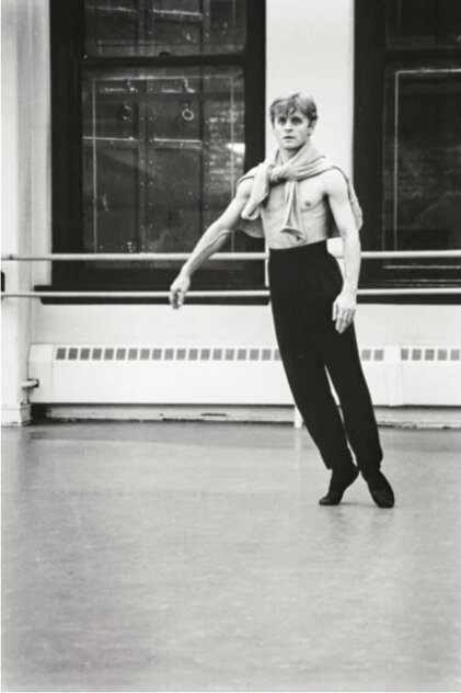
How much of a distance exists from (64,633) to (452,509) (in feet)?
9.76

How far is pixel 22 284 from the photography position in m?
12.0

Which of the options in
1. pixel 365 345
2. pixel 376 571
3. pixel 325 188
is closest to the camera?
pixel 376 571

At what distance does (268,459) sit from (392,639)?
185 inches

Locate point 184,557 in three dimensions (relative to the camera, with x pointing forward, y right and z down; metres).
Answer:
(6.58, -0.17, 0.77)

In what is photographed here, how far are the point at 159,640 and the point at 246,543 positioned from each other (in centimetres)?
186

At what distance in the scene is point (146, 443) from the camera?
1065 cm

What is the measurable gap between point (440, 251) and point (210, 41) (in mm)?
2357

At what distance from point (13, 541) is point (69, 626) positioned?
1750 mm

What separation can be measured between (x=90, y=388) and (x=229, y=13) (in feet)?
8.73

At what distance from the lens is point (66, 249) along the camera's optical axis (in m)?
12.3

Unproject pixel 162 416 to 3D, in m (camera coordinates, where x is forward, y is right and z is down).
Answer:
(12.07, -0.45, 0.47)

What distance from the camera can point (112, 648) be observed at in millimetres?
4977

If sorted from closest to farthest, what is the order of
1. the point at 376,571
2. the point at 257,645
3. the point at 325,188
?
the point at 257,645, the point at 376,571, the point at 325,188

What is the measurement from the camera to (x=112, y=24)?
12.3m

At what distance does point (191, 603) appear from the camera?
223 inches

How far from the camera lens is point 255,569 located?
248 inches

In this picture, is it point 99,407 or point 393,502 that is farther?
point 99,407

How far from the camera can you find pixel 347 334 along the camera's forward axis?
7.69 metres

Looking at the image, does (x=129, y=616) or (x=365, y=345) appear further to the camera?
(x=365, y=345)

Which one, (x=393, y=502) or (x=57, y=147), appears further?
(x=57, y=147)

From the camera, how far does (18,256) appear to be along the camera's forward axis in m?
11.7

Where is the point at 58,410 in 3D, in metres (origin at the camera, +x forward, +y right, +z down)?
(12.20, -1.16, 0.43)
